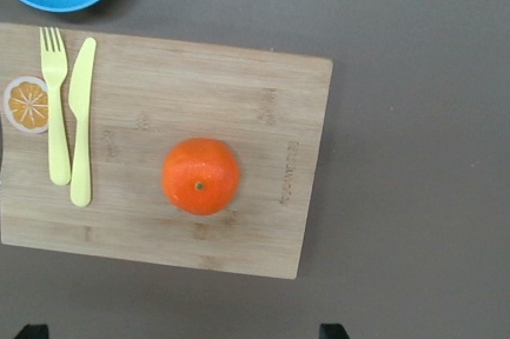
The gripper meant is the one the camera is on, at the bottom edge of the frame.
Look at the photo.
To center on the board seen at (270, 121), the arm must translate right.
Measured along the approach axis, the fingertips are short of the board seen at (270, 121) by thirty centimetres.
